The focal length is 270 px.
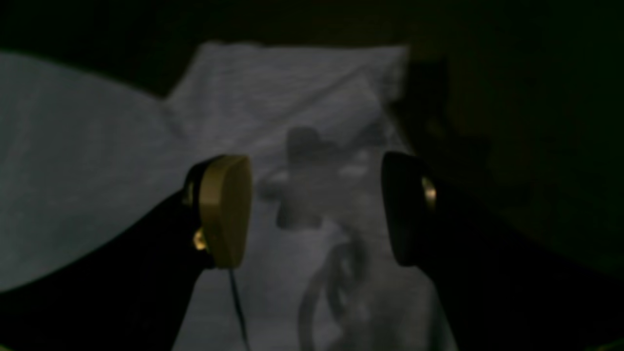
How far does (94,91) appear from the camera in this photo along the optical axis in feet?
0.72

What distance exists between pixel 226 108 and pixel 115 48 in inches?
4.44

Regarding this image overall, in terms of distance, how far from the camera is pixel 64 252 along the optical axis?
0.22 metres

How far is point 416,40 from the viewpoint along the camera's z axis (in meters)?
0.18

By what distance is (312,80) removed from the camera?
7.63 inches

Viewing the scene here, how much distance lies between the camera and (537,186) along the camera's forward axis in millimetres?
170

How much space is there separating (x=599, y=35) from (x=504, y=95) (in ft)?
0.24

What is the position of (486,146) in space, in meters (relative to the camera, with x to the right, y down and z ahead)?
(0.115, -0.019, 0.176)

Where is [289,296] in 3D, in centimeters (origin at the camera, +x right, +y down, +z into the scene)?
(-1.6, 8.6, 18.9)

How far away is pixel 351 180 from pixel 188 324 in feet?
0.53

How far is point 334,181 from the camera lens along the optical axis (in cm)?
18.8

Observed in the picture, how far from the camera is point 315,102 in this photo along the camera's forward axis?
0.633 feet

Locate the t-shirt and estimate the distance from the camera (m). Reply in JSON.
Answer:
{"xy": [293, 88], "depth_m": 0.196}

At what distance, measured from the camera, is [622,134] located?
167mm

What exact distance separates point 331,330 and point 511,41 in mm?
231
